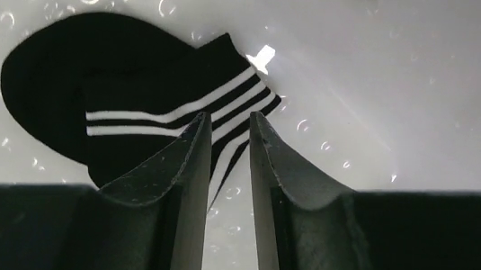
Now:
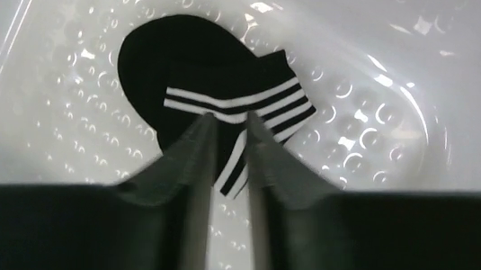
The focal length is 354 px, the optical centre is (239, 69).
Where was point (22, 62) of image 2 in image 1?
out of view
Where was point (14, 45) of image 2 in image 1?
out of view
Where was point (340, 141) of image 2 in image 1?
hidden
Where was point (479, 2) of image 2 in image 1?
[472, 81]
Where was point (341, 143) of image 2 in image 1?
hidden
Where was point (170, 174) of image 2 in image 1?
on the gripper
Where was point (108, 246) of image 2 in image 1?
on the gripper
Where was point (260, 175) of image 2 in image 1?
on the gripper
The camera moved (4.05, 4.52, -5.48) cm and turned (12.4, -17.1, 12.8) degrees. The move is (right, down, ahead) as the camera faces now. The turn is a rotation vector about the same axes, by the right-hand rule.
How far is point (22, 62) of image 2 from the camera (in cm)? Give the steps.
Match in image 1: out of view, so can't triangulate
Depth ≈ 24.0 cm
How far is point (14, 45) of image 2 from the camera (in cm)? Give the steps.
Match in image 1: out of view, so can't triangulate
Depth ≈ 23.9 cm
